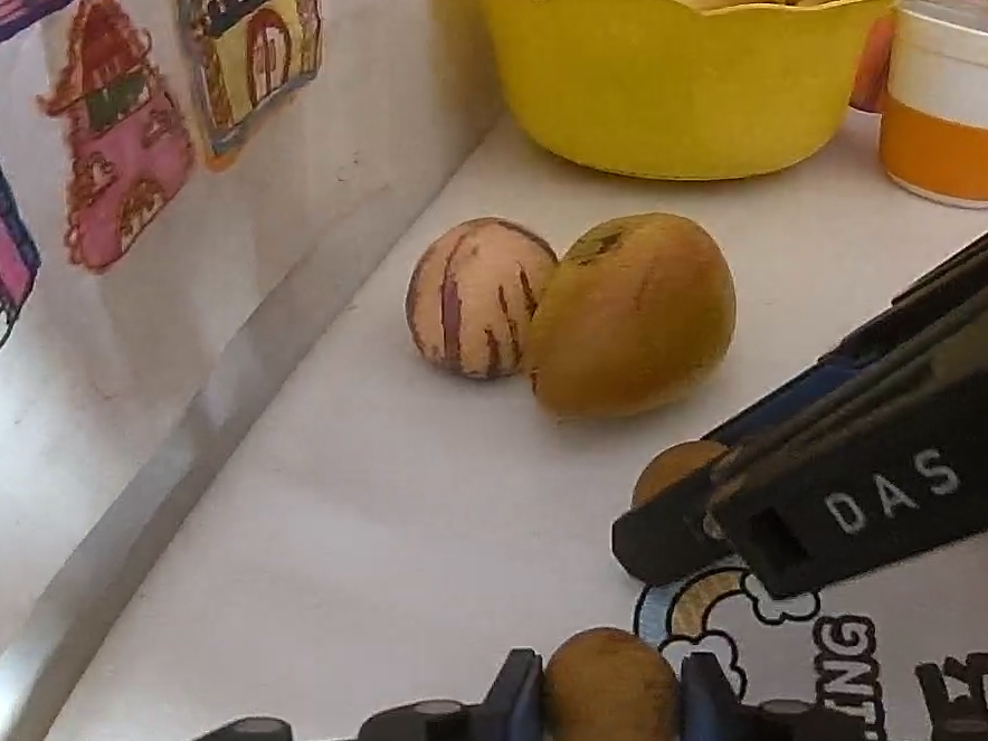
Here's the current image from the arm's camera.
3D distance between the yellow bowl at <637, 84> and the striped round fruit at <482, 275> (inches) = 5.1
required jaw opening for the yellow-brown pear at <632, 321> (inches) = 2.2
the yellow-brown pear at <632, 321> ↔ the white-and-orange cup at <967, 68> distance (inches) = 9.2
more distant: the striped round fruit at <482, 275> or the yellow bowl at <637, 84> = yellow bowl
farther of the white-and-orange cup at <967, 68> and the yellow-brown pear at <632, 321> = white-and-orange cup
